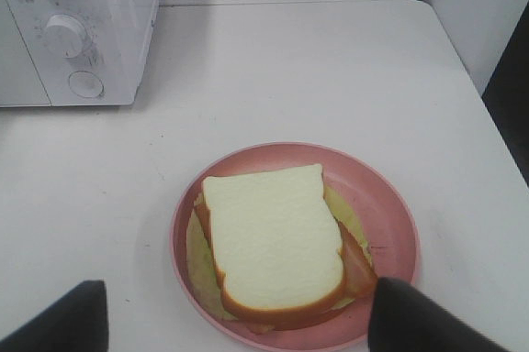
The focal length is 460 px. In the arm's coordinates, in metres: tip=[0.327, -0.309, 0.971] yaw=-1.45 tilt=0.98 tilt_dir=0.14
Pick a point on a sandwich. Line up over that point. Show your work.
Sandwich: pixel (271, 241)
Going straight down, the gripper lands: below the image
Gap right in the image ≈ 0.024 m
Gap up in the image ≈ 0.127 m
Image right, in the arm's axes = (cos(yaw), sin(yaw)) = (cos(-1.45), sin(-1.45)) = (0.121, -0.993)
Image up, in the arm's axes = (-sin(yaw), cos(yaw)) = (0.993, 0.121)
Move = gap right · image right + gap up · image up = 0.024 · (0.121, -0.993) + 0.127 · (0.993, 0.121) = (0.129, -0.008) m
New position = tip + move = (0.327, -0.309) + (0.129, -0.008) = (0.456, -0.317) m
Distance to move = √(0.129² + (-0.008)²) = 0.129 m
Lined up already (within 0.02 m)? 0.129 ≥ 0.02, so no
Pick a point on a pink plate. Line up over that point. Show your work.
Pink plate: pixel (385, 220)
Going straight down, the gripper lands: below the image
Gap right in the image ≈ 0.129 m
Gap up in the image ≈ 0.170 m
Image right, in the arm's axes = (cos(yaw), sin(yaw)) = (cos(-1.45), sin(-1.45)) = (0.121, -0.993)
Image up, in the arm's axes = (-sin(yaw), cos(yaw)) = (0.993, 0.121)
Move = gap right · image right + gap up · image up = 0.129 · (0.121, -0.993) + 0.170 · (0.993, 0.121) = (0.184, -0.108) m
New position = tip + move = (0.327, -0.309) + (0.184, -0.108) = (0.511, -0.417) m
Distance to move = √(0.184² + (-0.108)²) = 0.213 m
Lined up already (within 0.02 m)? 0.213 ≥ 0.02, so no
